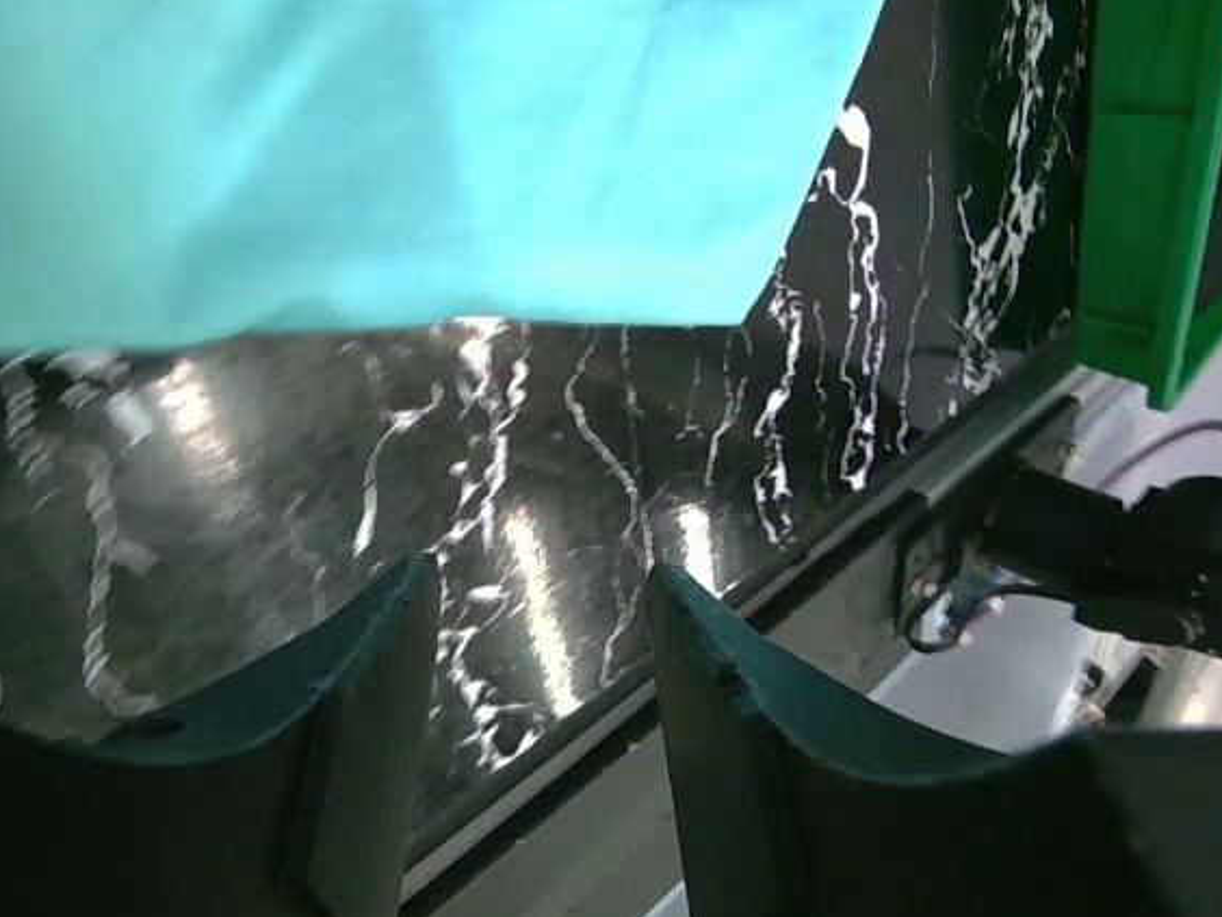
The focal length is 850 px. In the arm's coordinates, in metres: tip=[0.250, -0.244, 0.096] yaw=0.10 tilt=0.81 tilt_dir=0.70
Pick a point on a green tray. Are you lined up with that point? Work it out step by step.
Green tray: pixel (1168, 22)
Going straight down, the gripper lands at: (310, 428)
Gap right in the image ≈ 0.390 m
Gap up in the image ≈ 0.105 m
Image right, in the arm's axes = (cos(yaw), sin(yaw)) = (cos(0.10), sin(0.10)) = (0.995, 0.100)
Image up, in the arm's axes = (-sin(yaw), cos(yaw)) = (-0.100, 0.995)
Move = gap right · image right + gap up · image up = 0.390 · (0.995, 0.100) + 0.105 · (-0.100, 0.995) = (0.378, 0.143) m
New position = tip + move = (0.250, -0.244) + (0.378, 0.143) = (0.628, -0.101) m
Distance to move = √(0.378² + 0.143²) = 0.404 m
Lined up (within 0.02 m)? 0.404 ≥ 0.02, so no
